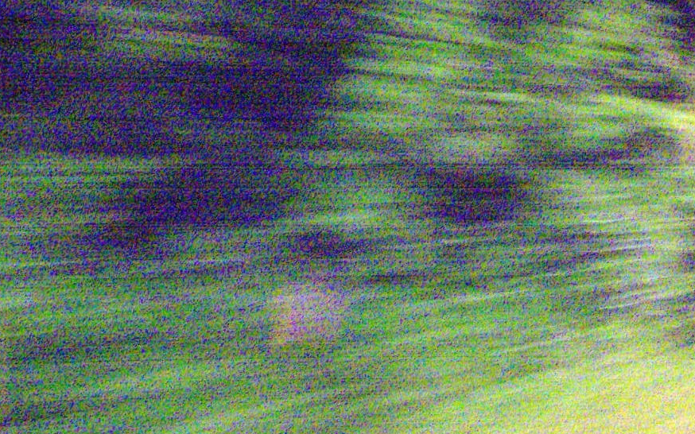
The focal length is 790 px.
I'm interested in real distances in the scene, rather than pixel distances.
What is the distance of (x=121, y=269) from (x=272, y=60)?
201cm

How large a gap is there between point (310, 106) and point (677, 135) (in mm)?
2613

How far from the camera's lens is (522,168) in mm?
5418

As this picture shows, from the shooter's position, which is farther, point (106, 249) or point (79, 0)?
point (106, 249)

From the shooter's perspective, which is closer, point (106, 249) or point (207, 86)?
point (106, 249)

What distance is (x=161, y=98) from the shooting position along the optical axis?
19.9ft

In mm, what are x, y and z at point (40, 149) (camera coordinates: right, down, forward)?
(-1624, -355, 4482)

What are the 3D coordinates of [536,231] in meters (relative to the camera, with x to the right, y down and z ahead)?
(1.35, 0.11, 5.50)

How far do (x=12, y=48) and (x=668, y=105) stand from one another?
15.8ft

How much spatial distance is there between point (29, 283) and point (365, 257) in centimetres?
182

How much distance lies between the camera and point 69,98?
15.3ft

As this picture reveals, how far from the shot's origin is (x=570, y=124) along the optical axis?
18.0ft

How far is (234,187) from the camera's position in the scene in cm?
469

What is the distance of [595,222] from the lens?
14.6 feet

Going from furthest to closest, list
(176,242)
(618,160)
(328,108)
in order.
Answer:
(618,160)
(328,108)
(176,242)

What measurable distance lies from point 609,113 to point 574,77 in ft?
2.24

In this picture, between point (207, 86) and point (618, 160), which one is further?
point (618, 160)

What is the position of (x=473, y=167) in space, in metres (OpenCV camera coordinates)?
(0.80, -0.30, 4.90)

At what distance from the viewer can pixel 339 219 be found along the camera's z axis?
4821mm

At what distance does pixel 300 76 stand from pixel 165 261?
4.94 feet

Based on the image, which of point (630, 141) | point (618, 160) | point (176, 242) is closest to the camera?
point (176, 242)

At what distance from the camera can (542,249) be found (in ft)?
17.3

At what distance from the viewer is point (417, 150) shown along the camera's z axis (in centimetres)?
485
